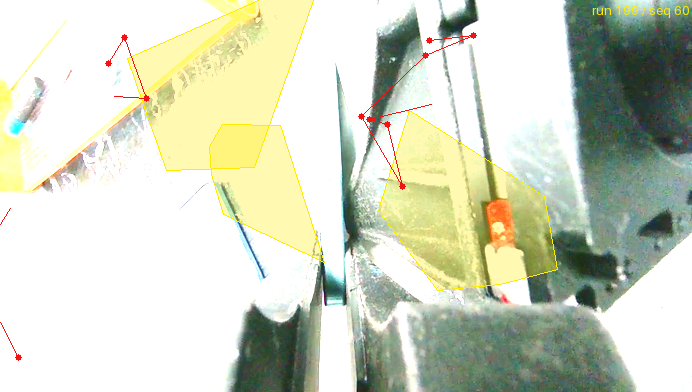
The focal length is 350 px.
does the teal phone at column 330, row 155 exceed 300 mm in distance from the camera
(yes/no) no
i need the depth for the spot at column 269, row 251 313 mm
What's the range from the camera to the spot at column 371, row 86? 92 mm
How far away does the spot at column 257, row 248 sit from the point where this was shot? 320 mm
